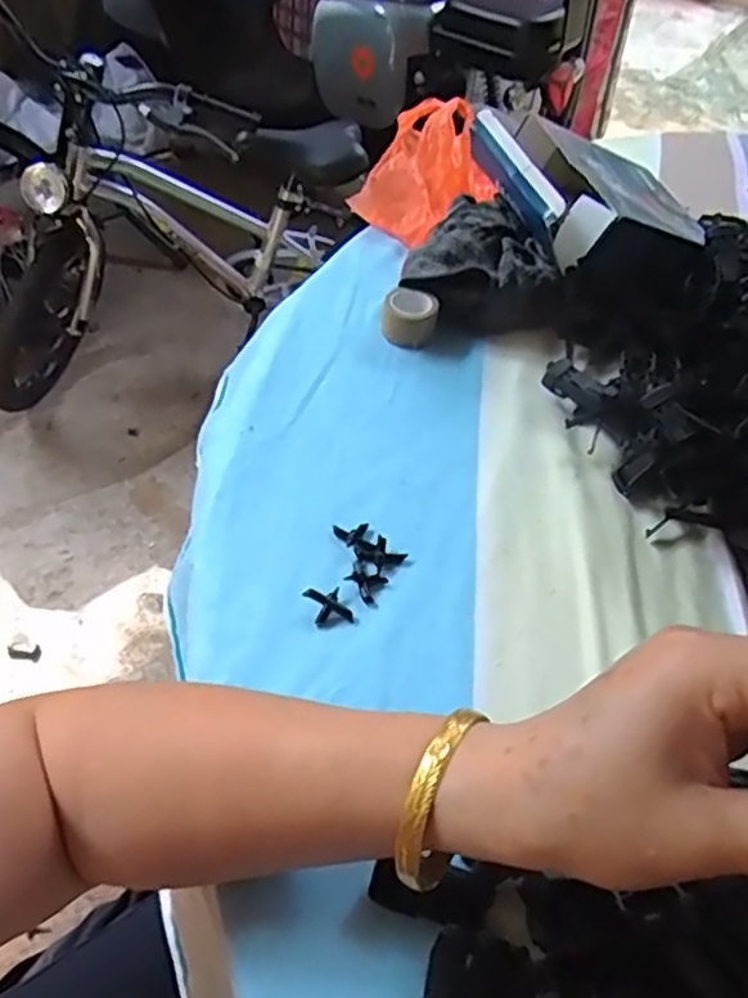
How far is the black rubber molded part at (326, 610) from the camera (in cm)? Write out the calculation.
Edges: (302, 593), (354, 622)
Physical size ≈ 2.9 cm
Size in pixels = √((354 - 302)² + (622 - 593)²) = 60 px
Focal length ≈ 790 px
Distance = focal length · physical size / size in pixels = 790 · 2.9 / 60 = 38.2 cm
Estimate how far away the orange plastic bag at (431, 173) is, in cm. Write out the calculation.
Edges: (347, 202), (471, 122)
Physical size ≈ 12.2 cm
Size in pixels = √((471 - 347)² + (202 - 122)²) = 148 px
Distance = focal length · physical size / size in pixels = 790 · 12.2 / 148 = 65.1 cm
